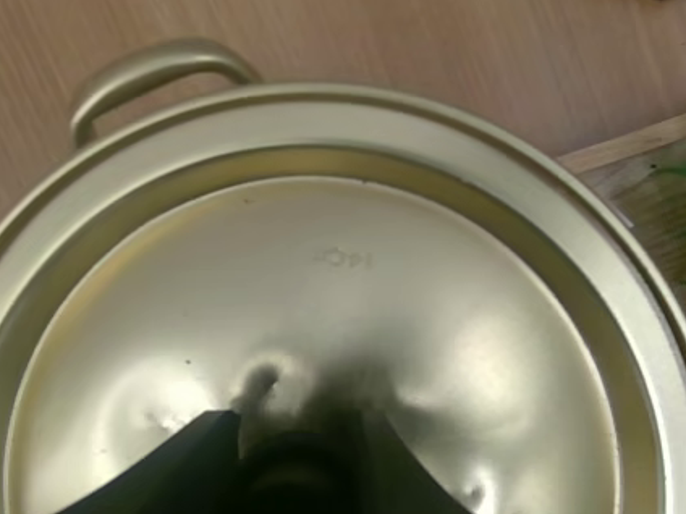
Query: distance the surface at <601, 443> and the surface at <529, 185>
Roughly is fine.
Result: 6 cm
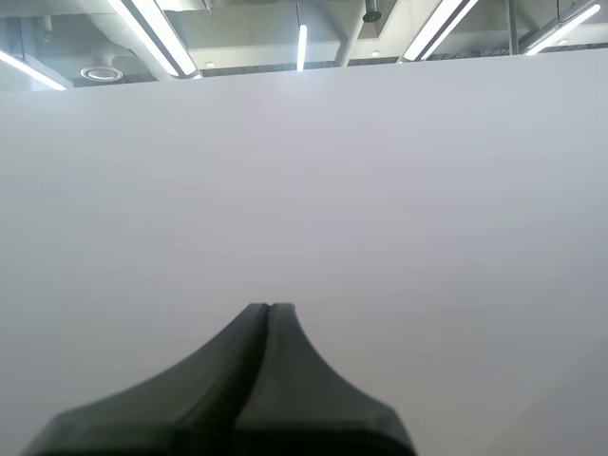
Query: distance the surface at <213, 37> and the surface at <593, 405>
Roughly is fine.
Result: 376 cm
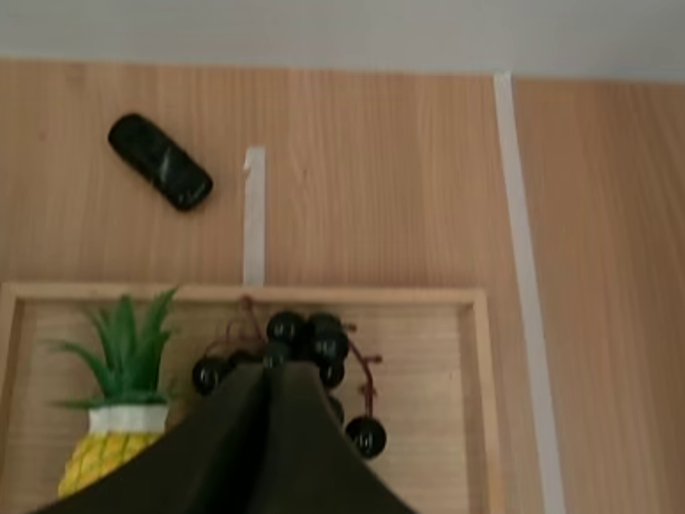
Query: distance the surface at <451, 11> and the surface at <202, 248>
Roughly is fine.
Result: 20 cm
